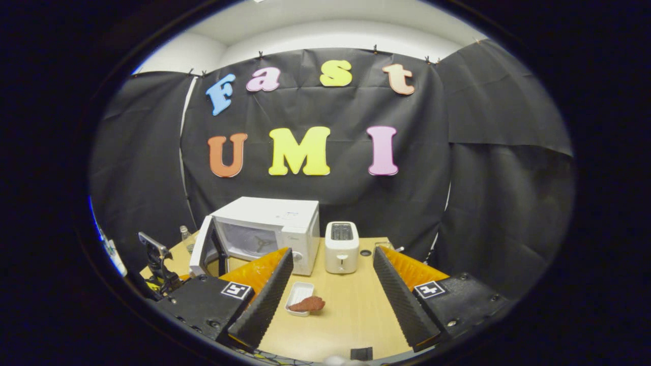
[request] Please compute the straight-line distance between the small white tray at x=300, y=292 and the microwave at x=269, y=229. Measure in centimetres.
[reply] roughly 28.4 cm
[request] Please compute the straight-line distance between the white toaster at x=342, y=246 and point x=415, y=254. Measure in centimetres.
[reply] roughly 79.7 cm
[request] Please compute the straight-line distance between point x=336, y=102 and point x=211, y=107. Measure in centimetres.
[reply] roughly 85.2 cm
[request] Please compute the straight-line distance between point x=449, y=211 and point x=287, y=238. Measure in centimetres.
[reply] roughly 94.1 cm
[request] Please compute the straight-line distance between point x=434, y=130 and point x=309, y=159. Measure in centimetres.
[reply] roughly 78.4 cm
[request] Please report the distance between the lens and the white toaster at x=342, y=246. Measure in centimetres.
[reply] roughly 53.7 cm
